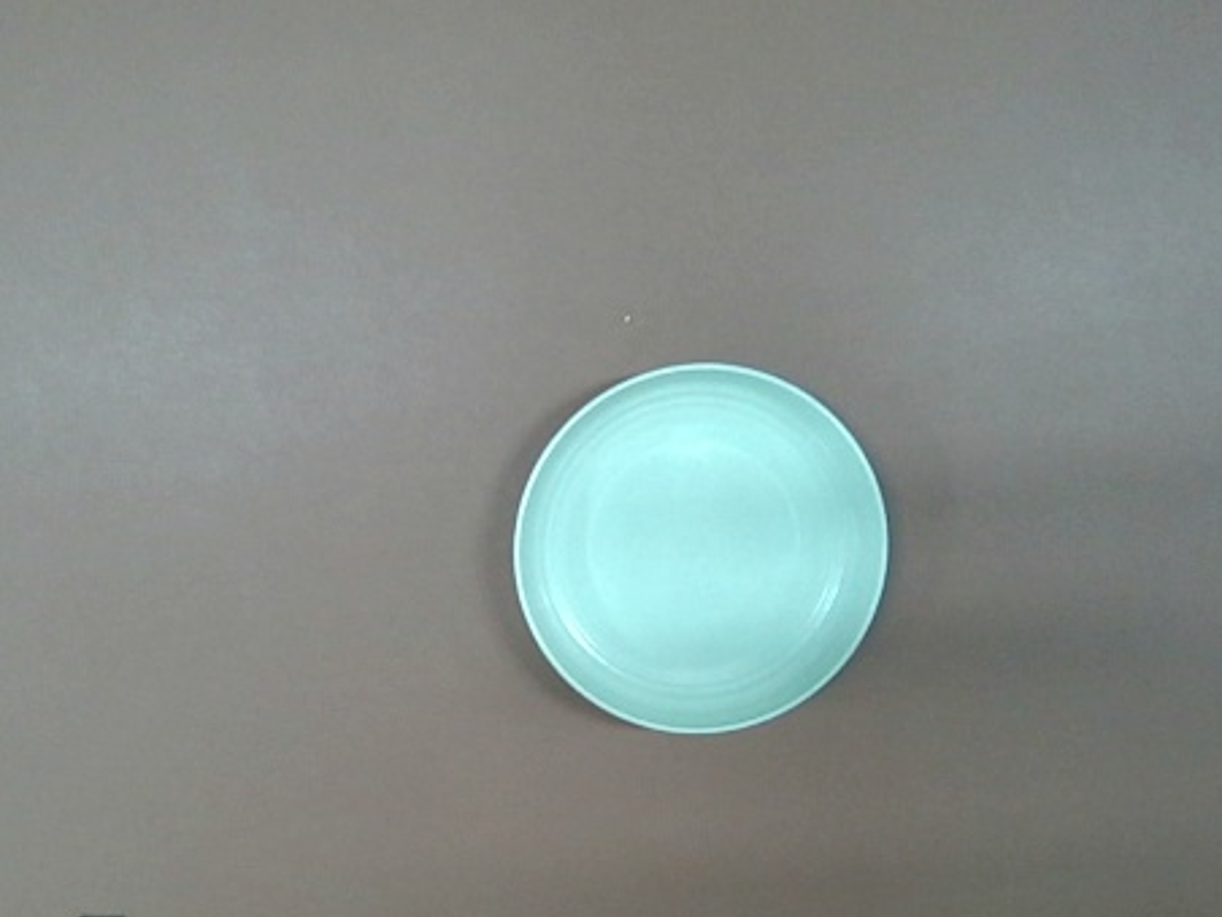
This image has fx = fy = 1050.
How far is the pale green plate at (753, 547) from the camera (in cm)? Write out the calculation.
True span ≈ 18.0 cm
Edge pixels: (515, 547), (885, 547)
Span in the image = 885 - 515 = 370 px
Depth = focal length * true span / span in the image = 1050 * 18.0 / 370 = 51.1 cm
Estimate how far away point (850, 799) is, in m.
0.545
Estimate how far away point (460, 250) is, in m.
0.514
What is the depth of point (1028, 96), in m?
0.489
